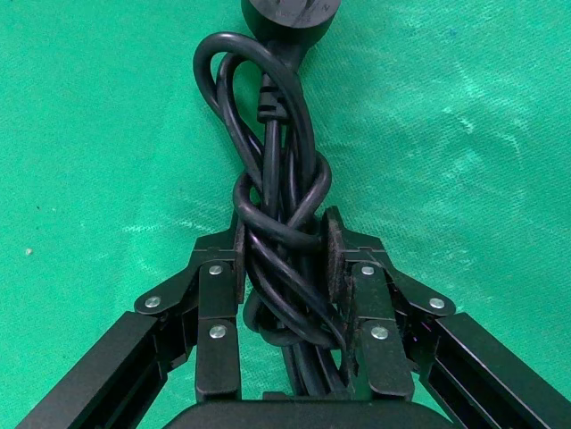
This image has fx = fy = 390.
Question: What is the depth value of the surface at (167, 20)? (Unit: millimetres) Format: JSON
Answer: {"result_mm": 149}

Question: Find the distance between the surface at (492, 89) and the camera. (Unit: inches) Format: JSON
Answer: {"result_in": 6.3}

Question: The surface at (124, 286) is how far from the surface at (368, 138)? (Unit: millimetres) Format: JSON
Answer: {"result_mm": 123}

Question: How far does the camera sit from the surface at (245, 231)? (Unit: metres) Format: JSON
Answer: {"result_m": 0.137}

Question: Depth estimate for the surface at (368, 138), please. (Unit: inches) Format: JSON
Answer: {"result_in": 6.5}

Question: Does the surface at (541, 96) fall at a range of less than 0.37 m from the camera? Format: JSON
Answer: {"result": true}

